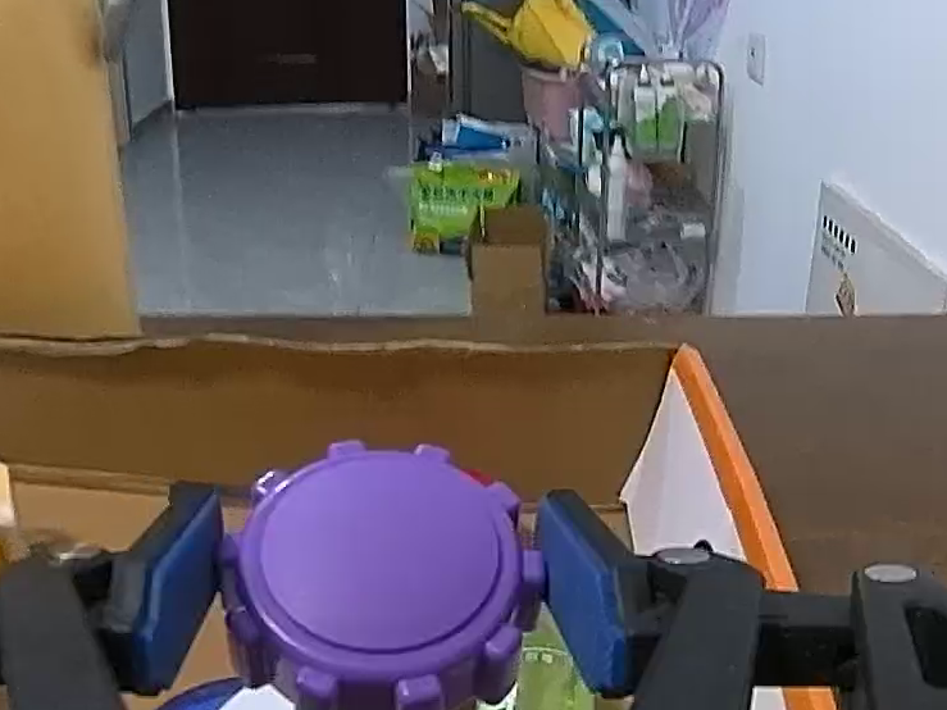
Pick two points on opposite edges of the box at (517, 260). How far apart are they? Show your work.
Real size ≈ 17.1 cm
Opposite edges: (467, 260), (546, 260)
Size in the image = 546 − 467 = 79 px
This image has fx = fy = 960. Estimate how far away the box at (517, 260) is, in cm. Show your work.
Depth = focal length × real size / size in the image = 960 × 17.1 / 79 = 207.8 cm
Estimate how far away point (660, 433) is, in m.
0.314
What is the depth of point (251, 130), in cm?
437.2
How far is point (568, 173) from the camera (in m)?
2.297
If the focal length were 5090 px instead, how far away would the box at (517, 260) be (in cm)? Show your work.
Depth = focal length × real size / size in the image = 5090 × 17.1 / 79 = 1101.8 cm
